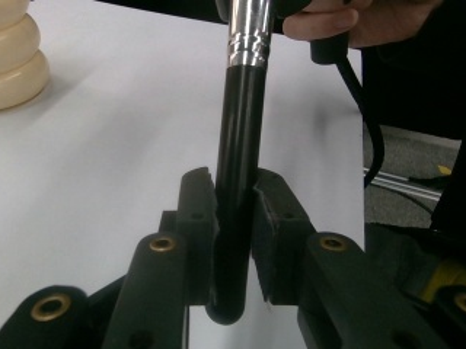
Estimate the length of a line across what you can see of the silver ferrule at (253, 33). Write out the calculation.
Actual span ≈ 1.2 cm
Edge pixels: (229, 32), (269, 34)
Span in the image = √((269 − 229)² + (34 − 32)²) = 40 px
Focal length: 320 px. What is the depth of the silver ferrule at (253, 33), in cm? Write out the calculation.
Depth = focal length × actual span ÷ span in the image = 320 × 1.2 ÷ 40 = 9.6 cm
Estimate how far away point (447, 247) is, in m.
0.29
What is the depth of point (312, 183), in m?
0.24
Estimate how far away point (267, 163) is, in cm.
25.6
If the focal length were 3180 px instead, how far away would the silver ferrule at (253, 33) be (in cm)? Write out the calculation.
Depth = focal length × actual span ÷ span in the image = 3180 × 1.2 ÷ 40 = 95.4 cm
